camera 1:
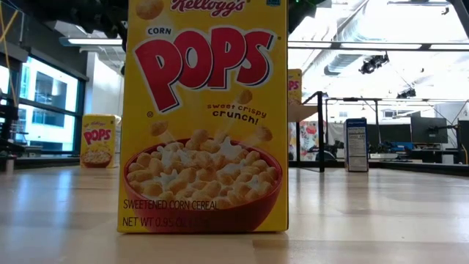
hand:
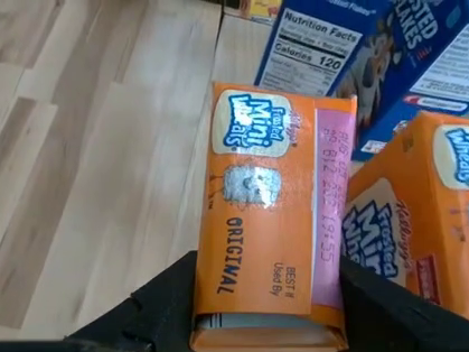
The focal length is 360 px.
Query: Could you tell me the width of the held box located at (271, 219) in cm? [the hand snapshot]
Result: 3.4 cm
